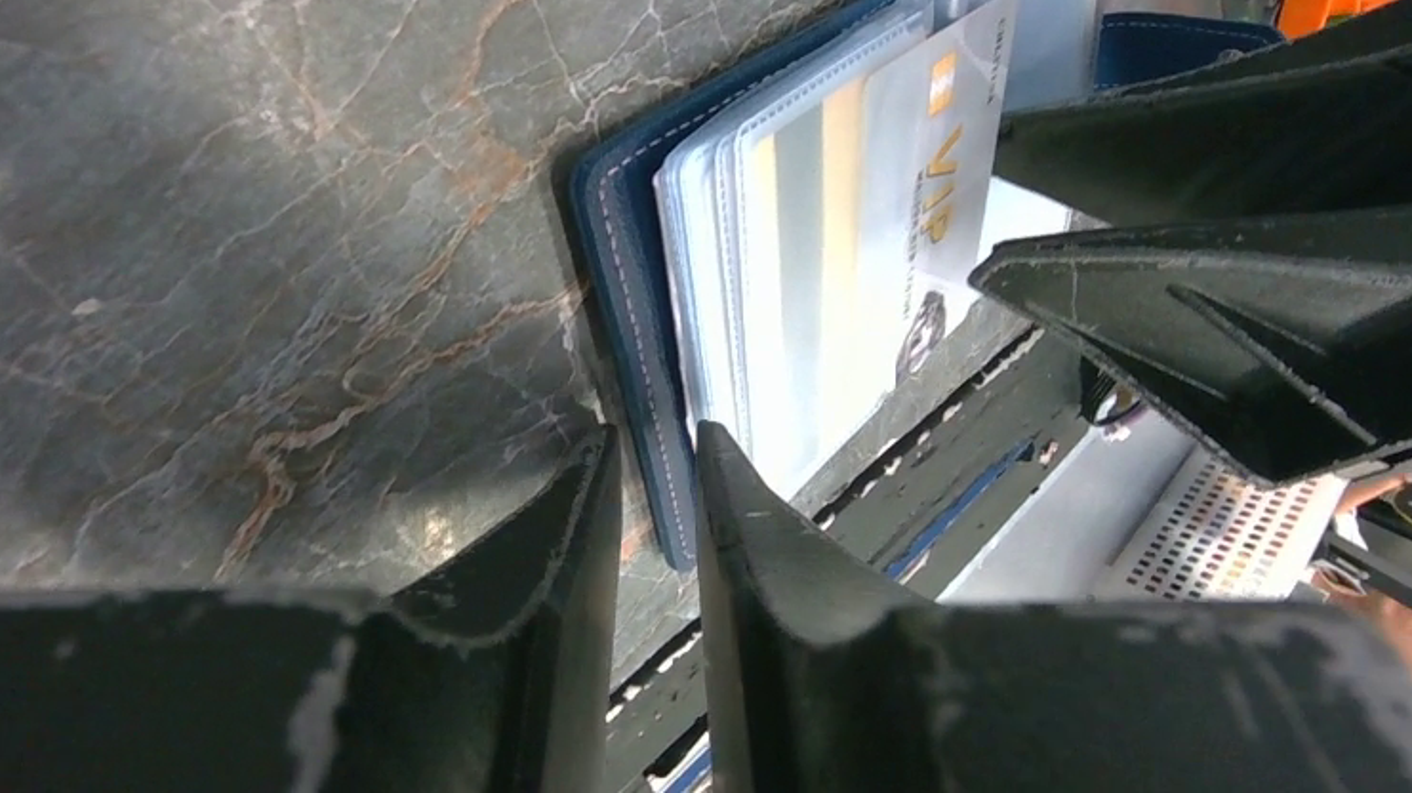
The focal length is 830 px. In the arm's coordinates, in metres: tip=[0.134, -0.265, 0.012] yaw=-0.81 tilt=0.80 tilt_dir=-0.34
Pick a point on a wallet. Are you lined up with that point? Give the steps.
Wallet: at (1153, 44)
Spot straight below the gripper: (627, 423)
Offset right in the picture: about 0.162 m
Offset up in the picture: about 0.049 m
Picture right, in the arm's axes = (cos(yaw), sin(yaw)) = (cos(-0.81), sin(-0.81)) = (0.689, -0.724)
Picture up, in the arm's axes = (-sin(yaw), cos(yaw)) = (0.724, 0.689)
Move = offset right * picture right + offset up * picture up = 0.162 * (0.689, -0.724) + 0.049 * (0.724, 0.689) = (0.147, -0.084) m
New position = tip + move = (0.134, -0.265) + (0.147, -0.084) = (0.281, -0.349) m
Distance to move = sqrt(0.147^2 + (-0.084)^2) = 0.169 m
Lined up (within 0.02 m)? 0.169 >= 0.02, so no
